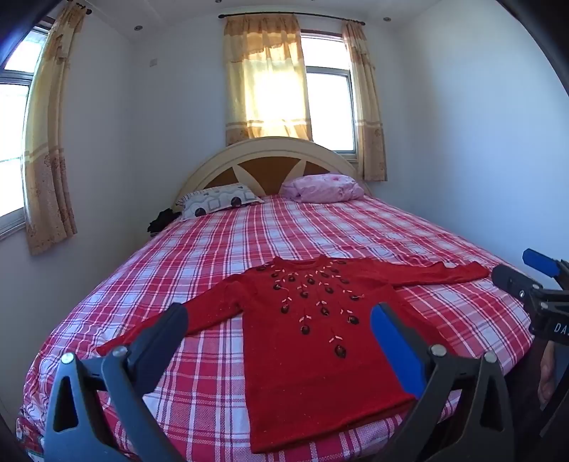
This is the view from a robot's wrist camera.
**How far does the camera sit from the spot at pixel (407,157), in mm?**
1933 mm.

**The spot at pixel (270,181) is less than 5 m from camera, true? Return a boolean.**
True

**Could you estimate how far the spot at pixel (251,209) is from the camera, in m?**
1.477 m.

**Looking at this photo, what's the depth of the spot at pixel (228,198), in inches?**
60.4 in.

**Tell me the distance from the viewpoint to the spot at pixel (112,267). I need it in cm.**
144.8 cm.

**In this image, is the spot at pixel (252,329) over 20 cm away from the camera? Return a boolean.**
True

